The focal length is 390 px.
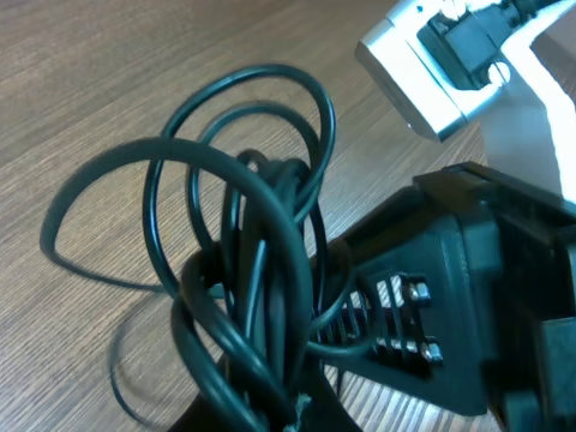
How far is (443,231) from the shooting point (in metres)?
0.114

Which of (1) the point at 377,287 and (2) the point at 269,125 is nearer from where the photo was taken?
(1) the point at 377,287

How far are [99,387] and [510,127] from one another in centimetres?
27.2

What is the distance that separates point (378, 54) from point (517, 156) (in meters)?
0.055

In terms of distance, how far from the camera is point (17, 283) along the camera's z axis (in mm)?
258

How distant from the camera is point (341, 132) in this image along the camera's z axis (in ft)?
1.321

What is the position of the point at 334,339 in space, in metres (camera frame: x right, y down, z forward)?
(0.017, 0.045, 0.142)

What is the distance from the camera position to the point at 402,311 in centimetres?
12.8

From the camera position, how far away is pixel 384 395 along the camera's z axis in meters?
0.313

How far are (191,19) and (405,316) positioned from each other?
0.383 meters

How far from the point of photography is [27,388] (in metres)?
0.238

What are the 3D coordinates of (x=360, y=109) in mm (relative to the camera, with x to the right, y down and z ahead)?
(78, -115, 424)

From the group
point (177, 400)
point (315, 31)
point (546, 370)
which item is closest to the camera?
point (546, 370)

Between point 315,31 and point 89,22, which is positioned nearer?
point 89,22

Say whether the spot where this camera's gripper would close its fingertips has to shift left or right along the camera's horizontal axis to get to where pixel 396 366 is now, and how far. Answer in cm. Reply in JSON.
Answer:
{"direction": "right", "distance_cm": 4.2}

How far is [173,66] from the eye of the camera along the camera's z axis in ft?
1.207

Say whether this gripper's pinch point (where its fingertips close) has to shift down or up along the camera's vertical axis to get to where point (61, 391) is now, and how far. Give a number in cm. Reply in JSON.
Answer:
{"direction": "down", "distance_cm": 8.0}

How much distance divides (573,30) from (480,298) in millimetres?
668

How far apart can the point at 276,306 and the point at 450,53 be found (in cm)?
7.9

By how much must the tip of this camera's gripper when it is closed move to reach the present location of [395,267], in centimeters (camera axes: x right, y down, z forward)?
(3.8, -1.8, 2.7)

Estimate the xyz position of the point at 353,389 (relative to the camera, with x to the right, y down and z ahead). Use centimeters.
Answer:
(5.1, 13.6, 30.7)

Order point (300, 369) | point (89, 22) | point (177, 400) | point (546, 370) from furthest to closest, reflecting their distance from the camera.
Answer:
1. point (89, 22)
2. point (177, 400)
3. point (546, 370)
4. point (300, 369)

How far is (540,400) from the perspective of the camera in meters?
0.100

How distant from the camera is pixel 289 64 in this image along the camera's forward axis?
417 millimetres

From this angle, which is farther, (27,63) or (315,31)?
(315,31)

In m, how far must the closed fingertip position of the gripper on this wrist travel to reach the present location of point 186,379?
0.204

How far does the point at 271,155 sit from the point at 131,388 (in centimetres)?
22.3
